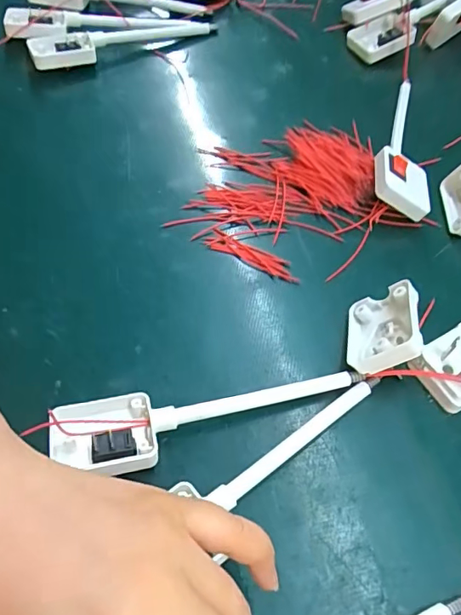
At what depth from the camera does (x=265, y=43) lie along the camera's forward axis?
1.463 feet

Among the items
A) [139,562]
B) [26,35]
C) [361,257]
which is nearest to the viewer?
[139,562]

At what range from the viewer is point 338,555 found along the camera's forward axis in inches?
8.95

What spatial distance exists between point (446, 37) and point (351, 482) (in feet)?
1.332

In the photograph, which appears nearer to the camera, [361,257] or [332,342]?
[332,342]

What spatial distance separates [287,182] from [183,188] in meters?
0.072

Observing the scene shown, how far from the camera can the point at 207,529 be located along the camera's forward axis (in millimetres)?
178

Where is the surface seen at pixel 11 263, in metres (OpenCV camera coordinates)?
(-0.132, -0.026, 0.307)

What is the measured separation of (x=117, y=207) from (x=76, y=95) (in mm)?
133

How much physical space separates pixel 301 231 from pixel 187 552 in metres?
0.222

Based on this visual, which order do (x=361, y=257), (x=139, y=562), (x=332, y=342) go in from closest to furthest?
(x=139, y=562), (x=332, y=342), (x=361, y=257)

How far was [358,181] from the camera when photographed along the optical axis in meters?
0.341

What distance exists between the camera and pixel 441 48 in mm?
462

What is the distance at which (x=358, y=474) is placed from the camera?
0.247 meters

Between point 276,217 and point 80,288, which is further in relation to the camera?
point 276,217

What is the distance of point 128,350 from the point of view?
0.913 ft

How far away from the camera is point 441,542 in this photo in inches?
9.07

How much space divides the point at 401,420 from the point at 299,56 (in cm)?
32.4

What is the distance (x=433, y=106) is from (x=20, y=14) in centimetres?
36.8

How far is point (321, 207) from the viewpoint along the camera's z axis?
340 mm

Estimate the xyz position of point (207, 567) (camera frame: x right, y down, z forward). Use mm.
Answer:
(-7, 86, 165)

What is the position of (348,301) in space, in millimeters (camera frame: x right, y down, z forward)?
(70, -4, 296)
